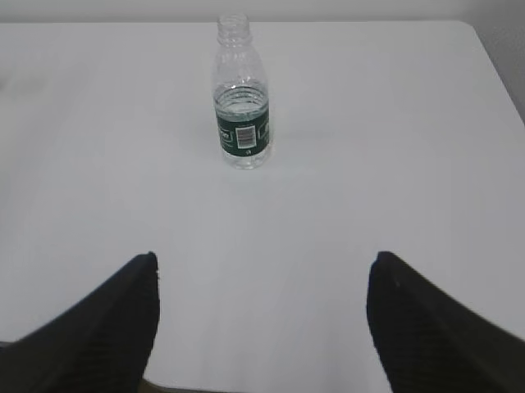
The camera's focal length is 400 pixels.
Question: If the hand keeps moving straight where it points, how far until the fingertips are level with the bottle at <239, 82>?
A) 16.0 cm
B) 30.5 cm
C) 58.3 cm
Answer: B

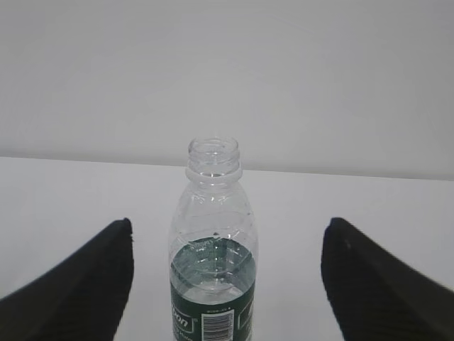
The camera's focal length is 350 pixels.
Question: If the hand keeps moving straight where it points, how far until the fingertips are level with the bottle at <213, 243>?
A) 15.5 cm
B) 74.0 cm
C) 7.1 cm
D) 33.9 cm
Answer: C

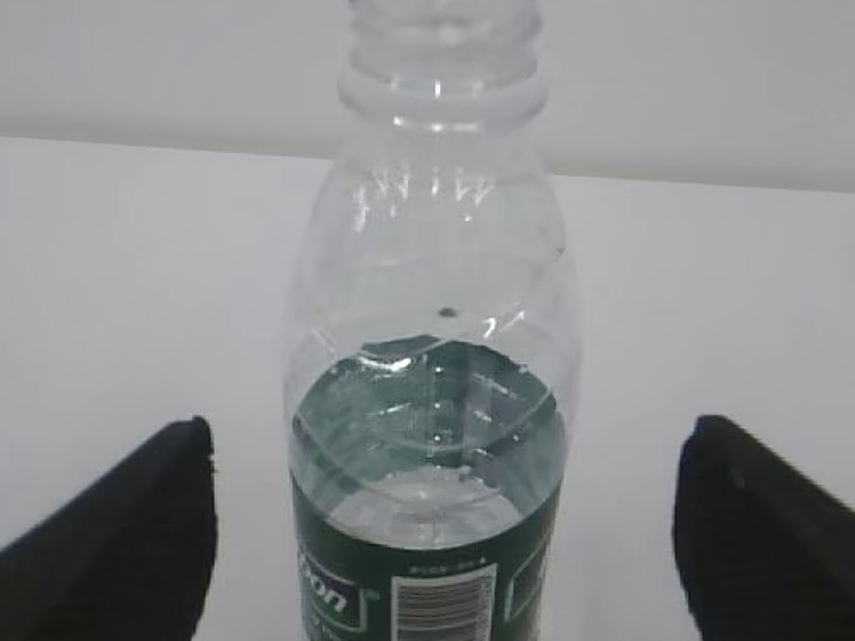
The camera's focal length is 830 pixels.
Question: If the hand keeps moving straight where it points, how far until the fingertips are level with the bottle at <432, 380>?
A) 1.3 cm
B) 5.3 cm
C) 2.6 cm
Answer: C

